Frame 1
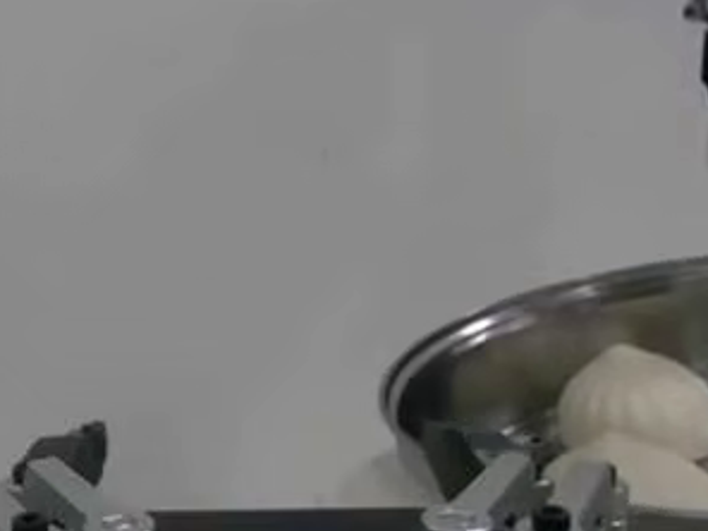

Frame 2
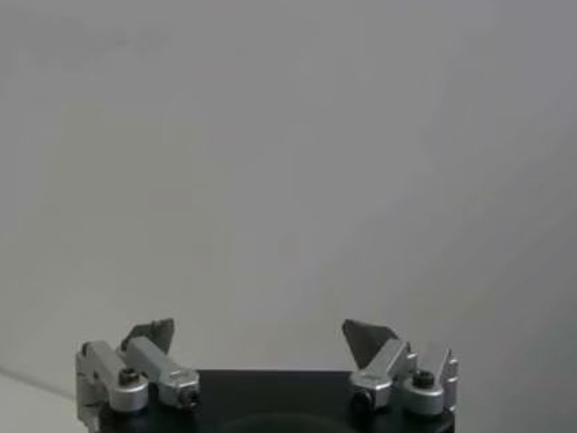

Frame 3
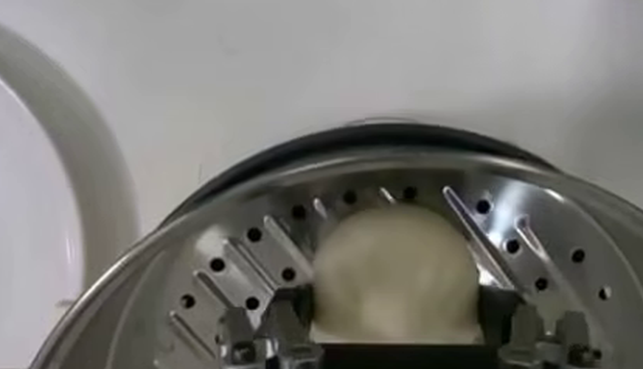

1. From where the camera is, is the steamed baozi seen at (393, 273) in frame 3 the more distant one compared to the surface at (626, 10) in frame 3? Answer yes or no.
No
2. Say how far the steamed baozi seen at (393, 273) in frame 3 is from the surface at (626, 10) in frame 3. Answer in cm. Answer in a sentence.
The 3D distance between the steamed baozi seen at (393, 273) in frame 3 and the surface at (626, 10) in frame 3 comes to 28.9 cm.
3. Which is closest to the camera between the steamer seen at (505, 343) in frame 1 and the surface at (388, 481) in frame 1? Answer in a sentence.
Looking at the steamer seen at (505, 343) in frame 1 and the surface at (388, 481) in frame 1, the camera sits closer to the surface at (388, 481) in frame 1.
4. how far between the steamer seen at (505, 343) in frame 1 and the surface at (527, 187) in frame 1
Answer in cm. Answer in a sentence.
The steamer seen at (505, 343) in frame 1 and the surface at (527, 187) in frame 1 sit about 26.3 cm from each other.
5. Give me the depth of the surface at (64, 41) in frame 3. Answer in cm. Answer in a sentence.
From the lens, the surface at (64, 41) in frame 3 is about 36.8 cm away.
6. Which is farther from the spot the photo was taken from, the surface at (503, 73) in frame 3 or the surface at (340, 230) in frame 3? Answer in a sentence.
Of the surface at (503, 73) in frame 3 and the surface at (340, 230) in frame 3, the more remote from the camera is the surface at (503, 73) in frame 3.
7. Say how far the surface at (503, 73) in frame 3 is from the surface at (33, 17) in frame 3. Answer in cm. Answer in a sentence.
The 3D distance between the surface at (503, 73) in frame 3 and the surface at (33, 17) in frame 3 comes to 33.4 cm.
